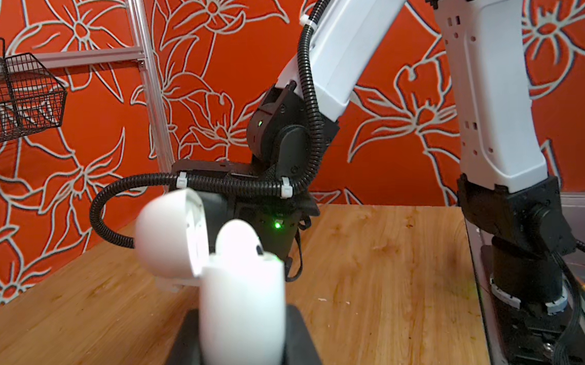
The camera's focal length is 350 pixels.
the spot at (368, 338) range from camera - 44.0 centimetres
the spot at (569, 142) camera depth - 68.7 centimetres
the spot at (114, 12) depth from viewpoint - 79.2 centimetres
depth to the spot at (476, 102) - 37.5 centimetres
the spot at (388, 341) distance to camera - 43.4 centimetres
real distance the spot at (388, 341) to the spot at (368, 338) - 2.1 centimetres
